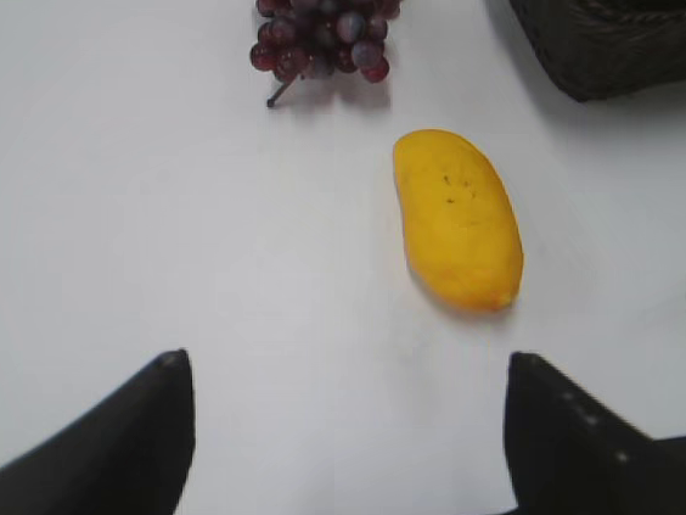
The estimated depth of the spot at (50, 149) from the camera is 394 mm.
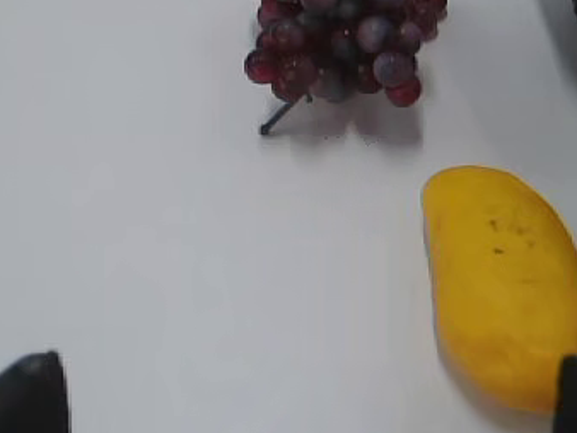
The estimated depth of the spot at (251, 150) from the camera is 442 mm.
